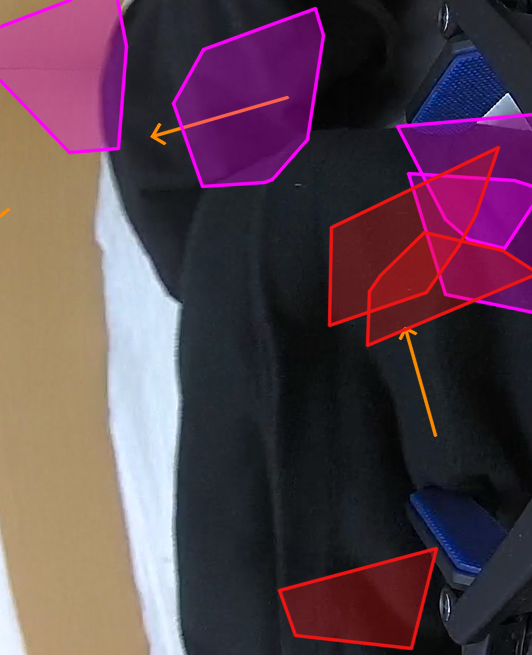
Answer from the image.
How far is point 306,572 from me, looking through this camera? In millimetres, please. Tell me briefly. The range from the camera to point 306,572 is 127 mm.
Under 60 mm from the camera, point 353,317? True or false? false
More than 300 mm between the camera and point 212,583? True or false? false
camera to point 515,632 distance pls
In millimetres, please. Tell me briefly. The estimated depth of point 515,632 from the camera is 81 mm.
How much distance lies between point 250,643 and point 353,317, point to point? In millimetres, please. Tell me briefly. Point 250,643 and point 353,317 are 90 mm apart.
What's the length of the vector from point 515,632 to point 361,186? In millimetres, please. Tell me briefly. Point 515,632 and point 361,186 are 104 mm apart.
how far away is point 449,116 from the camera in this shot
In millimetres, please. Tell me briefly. The distance from the camera to point 449,116 is 115 mm.
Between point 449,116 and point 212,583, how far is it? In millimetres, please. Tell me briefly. distance from point 212,583 to point 449,116 is roughly 130 mm
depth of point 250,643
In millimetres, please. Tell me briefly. In this image, the depth of point 250,643 is roughly 130 mm.
